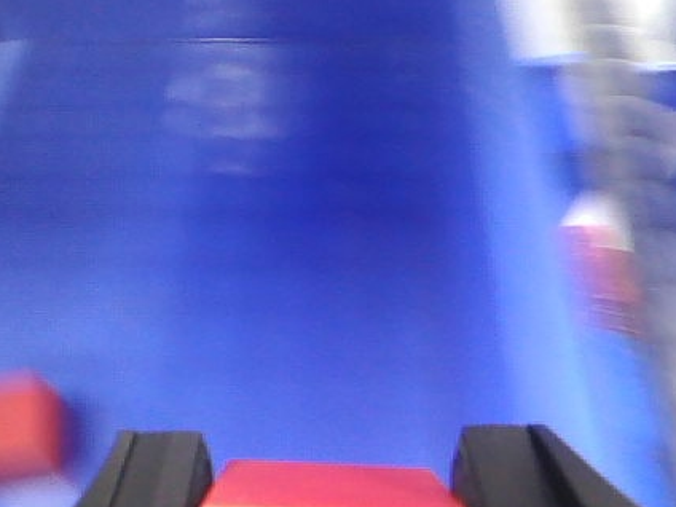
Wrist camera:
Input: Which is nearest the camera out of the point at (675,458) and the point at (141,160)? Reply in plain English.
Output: Weighing the point at (675,458) against the point at (141,160) for camera distance, the nearer is the point at (675,458).
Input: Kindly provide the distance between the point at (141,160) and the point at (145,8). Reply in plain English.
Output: A straight line from the point at (141,160) to the point at (145,8) would be 111 millimeters long.
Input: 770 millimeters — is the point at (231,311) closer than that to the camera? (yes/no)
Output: yes
